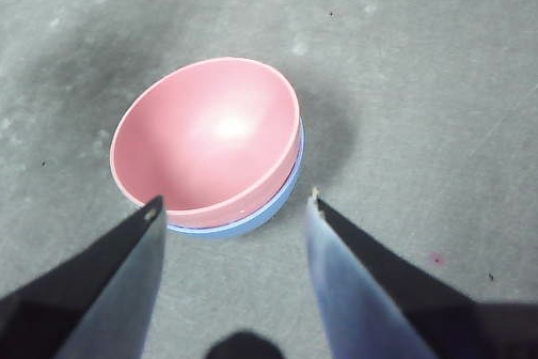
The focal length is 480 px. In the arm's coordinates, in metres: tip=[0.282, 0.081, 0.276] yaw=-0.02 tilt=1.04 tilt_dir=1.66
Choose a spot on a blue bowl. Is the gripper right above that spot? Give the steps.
Blue bowl: at (239, 228)
Spot straight below the gripper: below the image
Gap right in the image ≈ -0.030 m
Gap up in the image ≈ 0.081 m
Image right, in the arm's axes = (cos(yaw), sin(yaw)) = (cos(-0.02), sin(-0.02)) = (1.000, -0.020)
Image up, in the arm's axes = (-sin(yaw), cos(yaw)) = (0.020, 1.000)
Move = gap right × image right + gap up × image up = -0.030 × (1.000, -0.020) + 0.081 × (0.020, 1.000) = (-0.028, 0.082) m
Goal = tip + move = (0.282, 0.081) + (-0.028, 0.082) = (0.254, 0.163) m
Distance to move = √((-0.028)² + 0.082²) = 0.087 m
Lined up (within 0.02 m)? 0.087 ≥ 0.02, so no
